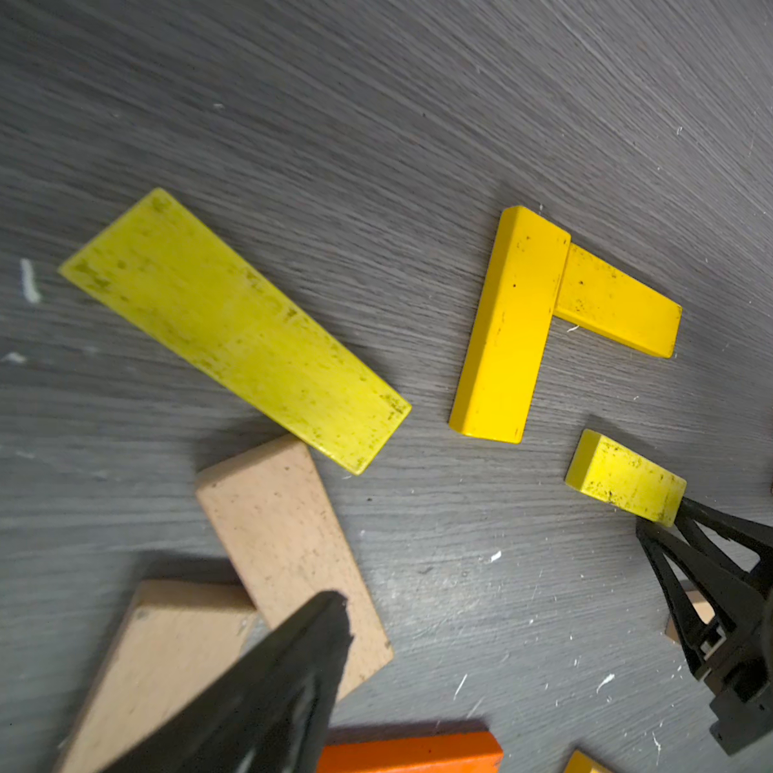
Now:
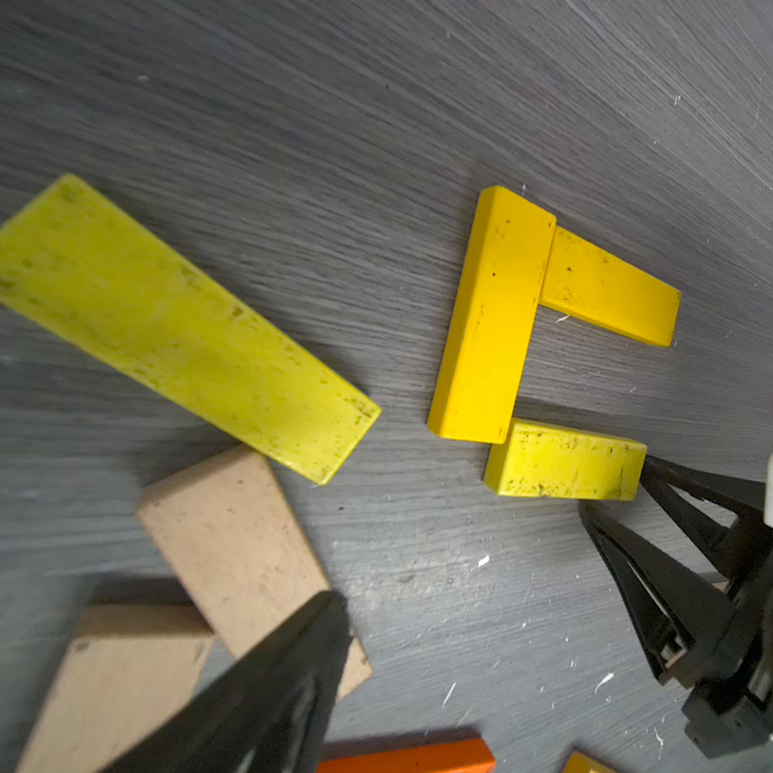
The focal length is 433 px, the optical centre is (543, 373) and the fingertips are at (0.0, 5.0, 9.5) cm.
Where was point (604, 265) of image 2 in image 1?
[612, 279]
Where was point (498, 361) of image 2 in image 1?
[516, 367]
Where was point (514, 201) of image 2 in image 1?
[534, 220]
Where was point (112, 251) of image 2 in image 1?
[191, 256]
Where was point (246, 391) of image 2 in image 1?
[296, 384]
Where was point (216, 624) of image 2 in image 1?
[259, 600]
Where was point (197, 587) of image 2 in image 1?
[245, 565]
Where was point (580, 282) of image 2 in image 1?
[591, 295]
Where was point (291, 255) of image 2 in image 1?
[335, 264]
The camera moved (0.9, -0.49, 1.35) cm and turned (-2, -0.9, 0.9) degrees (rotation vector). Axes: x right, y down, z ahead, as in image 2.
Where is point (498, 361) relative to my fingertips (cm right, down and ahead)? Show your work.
Match in image 1: (516, 367)
Lens distortion: small
Without the rotation = (516, 367) rotated by (2, 0.9, -0.9) degrees = (523, 352)
Disparity in x = 523 - 498 = 25 px
Pixels from centre = 523 - 543 = -20 px
Depth = (focal length × move right - pixels from centre × move ahead) / disparity = (433 × 0.9 - (-20) × 1.35) / 25 = (389.7 - (-27)) / 25 = 416.7 / 25 = 16.7 cm
Right of the camera = (x - centre x) × depth / focal length = (498 - 543) × 16.7 / 433 = -1.7 cm
Down from the camera = (y - centre y) × depth / focal length = (361 - 373) × 16.7 / 433 = -0.5 cm
Offset = (right, down, depth) - fingertips = (-1.7, -0.5, 16.7) - (0.0, 5.0, 9.5) = (-1.7, -5.5, 7.2) cm
Between the fingers? no
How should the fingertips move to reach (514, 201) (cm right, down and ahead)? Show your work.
Match in image 1: (534, 220)
Lens distortion: small
Without the rotation = (534, 220) rotated by (2, 0.9, -0.9) degrees = (538, 203)
Disparity in x = 538 - 514 = 24 px
Pixels from centre = 538 - 543 = -5 px
Depth = (focal length × move right - pixels from centre × move ahead) / disparity = (433 × 0.9 - (-5) × 1.35) / 24 = (389.7 - (-6.75)) / 24 = 396.45 / 24 = 16.5 cm
Right of the camera ≈ -1.1 cm
Down from the camera ≈ -6.2 cm
Offset = (right, down, depth) - fingertips = (-1.1, -6.2, 16.5) - (0.0, 5.0, 9.5) = (-1.1, -11.2, 7.0) cm
Between the fingers? no
